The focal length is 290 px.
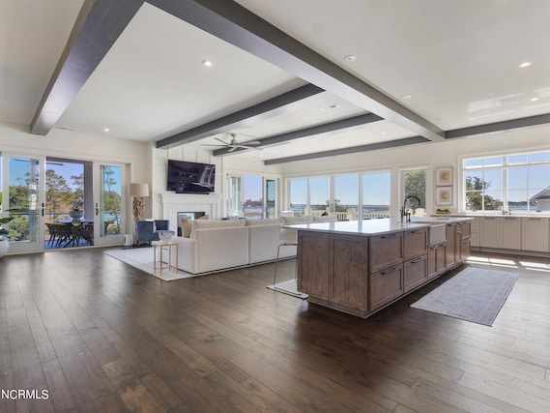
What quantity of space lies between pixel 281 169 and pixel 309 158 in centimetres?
228

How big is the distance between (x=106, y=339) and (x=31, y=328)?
0.82 metres

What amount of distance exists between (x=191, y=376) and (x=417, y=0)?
330 cm

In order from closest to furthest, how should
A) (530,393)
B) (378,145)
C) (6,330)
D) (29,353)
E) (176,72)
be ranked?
(530,393) → (29,353) → (6,330) → (176,72) → (378,145)

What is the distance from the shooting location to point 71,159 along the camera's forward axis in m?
7.05

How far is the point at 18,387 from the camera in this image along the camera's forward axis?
178 centimetres

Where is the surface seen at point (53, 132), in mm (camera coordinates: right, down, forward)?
(-5162, -1735, 6706)

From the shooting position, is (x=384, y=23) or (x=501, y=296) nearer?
(x=384, y=23)

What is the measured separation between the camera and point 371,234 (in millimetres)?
2785

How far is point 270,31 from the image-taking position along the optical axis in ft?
8.70

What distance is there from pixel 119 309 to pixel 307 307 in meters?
2.02

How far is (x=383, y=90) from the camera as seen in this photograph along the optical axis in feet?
13.9

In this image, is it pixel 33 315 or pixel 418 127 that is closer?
pixel 33 315

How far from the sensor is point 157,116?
18.8 ft

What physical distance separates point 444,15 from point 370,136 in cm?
490

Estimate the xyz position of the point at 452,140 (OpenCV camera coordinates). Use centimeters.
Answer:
(431, -159, 710)

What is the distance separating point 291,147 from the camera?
8.77 meters

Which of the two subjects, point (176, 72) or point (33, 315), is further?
point (176, 72)

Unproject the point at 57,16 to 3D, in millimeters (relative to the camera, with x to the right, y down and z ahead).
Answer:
(-2059, -1792, 2722)

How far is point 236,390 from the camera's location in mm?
1774

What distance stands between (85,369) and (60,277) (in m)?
3.12

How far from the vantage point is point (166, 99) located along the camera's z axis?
4.78 m

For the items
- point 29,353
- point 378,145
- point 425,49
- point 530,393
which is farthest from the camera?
point 378,145
